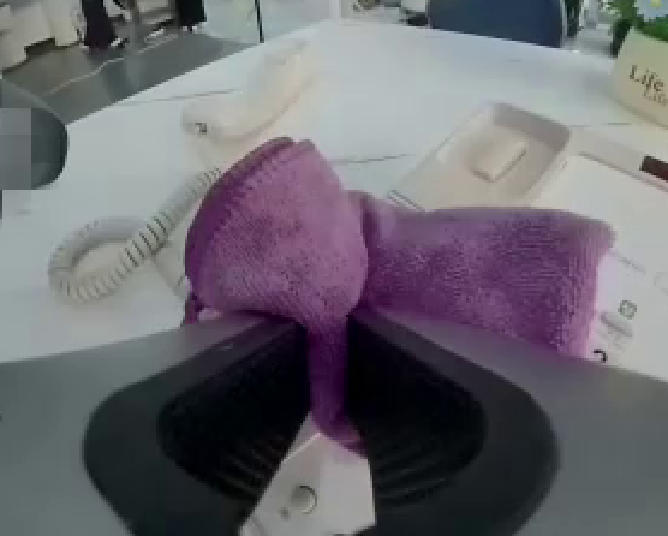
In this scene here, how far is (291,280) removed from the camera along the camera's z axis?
10.7cm

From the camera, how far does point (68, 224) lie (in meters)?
0.238

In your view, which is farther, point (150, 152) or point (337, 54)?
point (337, 54)

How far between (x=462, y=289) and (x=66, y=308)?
20.8cm

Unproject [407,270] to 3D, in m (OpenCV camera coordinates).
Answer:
(0.023, 0.001, 0.115)

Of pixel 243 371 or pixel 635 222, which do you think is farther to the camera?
pixel 635 222

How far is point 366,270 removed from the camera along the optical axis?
11.5cm

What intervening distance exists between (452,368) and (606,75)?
46.9cm

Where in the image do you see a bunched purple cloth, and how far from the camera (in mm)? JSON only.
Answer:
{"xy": [364, 251], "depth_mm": 114}

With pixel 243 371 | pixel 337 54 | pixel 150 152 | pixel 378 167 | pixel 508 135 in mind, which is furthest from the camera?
pixel 337 54

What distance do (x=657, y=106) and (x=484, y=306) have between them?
334 mm

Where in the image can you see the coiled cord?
[109,251]

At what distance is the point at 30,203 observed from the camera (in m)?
0.254

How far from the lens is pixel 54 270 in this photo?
196mm

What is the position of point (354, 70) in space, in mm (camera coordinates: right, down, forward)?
(25, -233, 389)

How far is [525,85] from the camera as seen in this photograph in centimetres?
33.7

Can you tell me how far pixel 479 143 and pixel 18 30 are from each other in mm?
5179

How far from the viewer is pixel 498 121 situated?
0.574 ft

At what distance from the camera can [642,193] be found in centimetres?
12.5
